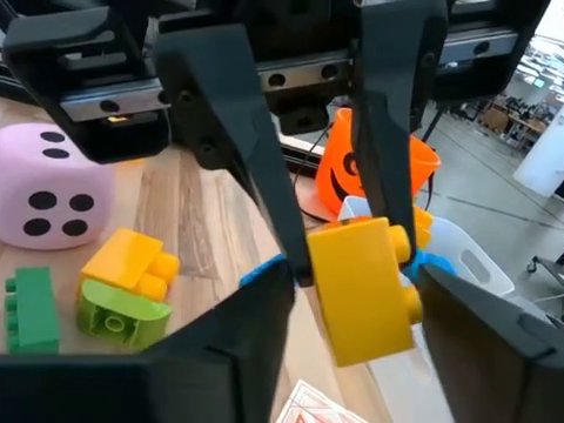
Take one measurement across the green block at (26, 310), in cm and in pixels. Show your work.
Real size ≈ 2.9 cm
Edge pixels: (5, 312), (55, 309)
Size in pixels = √((55 − 5)² + (312 − 309)²) = 50 px
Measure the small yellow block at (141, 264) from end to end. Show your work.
Real size ≈ 6.2 cm
Edge pixels: (97, 252), (176, 274)
Size in pixels = √((176 − 97)² + (274 − 252)²) = 82 px
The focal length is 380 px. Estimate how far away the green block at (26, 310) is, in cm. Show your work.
Distance = focal length × real size / size in pixels = 380 × 2.9 / 50 = 22.0 cm
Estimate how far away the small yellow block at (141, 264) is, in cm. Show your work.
Distance = focal length × real size / size in pixels = 380 × 6.2 / 82 = 28.7 cm
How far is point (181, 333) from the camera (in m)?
0.066
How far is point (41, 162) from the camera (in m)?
0.279
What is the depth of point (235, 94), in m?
0.114
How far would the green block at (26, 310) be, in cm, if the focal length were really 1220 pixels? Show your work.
Distance = focal length × real size / size in pixels = 1220 × 2.9 / 50 = 70.8 cm
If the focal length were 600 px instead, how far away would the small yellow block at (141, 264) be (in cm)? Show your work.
Distance = focal length × real size / size in pixels = 600 × 6.2 / 82 = 45.4 cm
